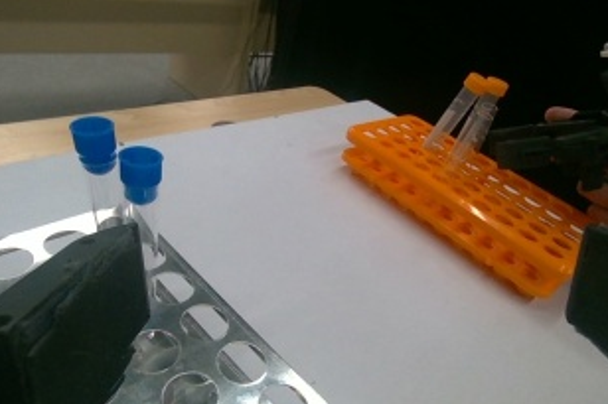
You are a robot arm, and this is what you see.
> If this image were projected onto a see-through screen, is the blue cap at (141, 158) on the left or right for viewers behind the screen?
right
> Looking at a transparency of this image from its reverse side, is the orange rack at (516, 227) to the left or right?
left
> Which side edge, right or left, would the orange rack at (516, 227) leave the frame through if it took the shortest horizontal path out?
right
